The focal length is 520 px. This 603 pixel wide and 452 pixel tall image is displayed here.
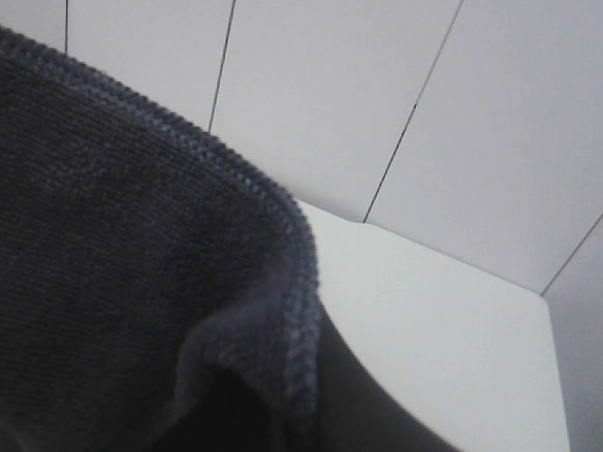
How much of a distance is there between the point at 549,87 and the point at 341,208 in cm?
45.5

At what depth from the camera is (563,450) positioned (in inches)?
30.88

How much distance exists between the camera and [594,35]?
0.815 meters

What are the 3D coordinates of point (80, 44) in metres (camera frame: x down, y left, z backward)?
(-0.400, 0.489, -1.124)

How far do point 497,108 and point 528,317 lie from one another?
391mm

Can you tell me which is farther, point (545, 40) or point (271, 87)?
point (271, 87)

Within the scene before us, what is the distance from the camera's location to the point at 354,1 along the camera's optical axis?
0.894 m

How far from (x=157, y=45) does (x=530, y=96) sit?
731mm

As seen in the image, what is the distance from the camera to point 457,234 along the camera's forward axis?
1.068 m

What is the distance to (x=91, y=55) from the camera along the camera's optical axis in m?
1.131

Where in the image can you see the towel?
(104, 263)

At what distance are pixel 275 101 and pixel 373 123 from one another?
20.6cm

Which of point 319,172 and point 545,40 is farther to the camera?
point 319,172

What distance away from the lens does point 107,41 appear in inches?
43.20

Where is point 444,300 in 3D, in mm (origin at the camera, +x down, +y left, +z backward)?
(136, -260, -955)

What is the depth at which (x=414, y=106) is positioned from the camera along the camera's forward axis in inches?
37.79

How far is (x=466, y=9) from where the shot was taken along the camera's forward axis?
84.9 centimetres
